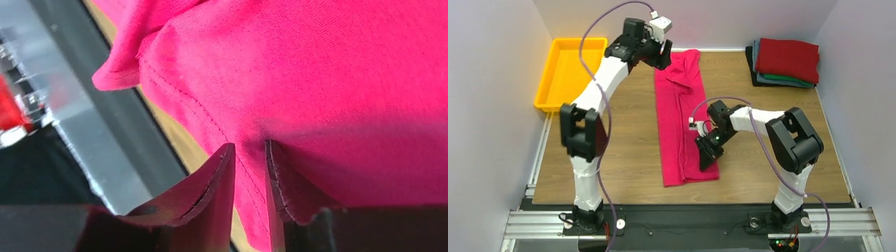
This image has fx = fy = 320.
Relative to the hand, does the shirt @ (x=365, y=33) fall on the left or right? Answer: right
Give me the depth of the shirt @ (x=365, y=33). Answer: 9.4 centimeters
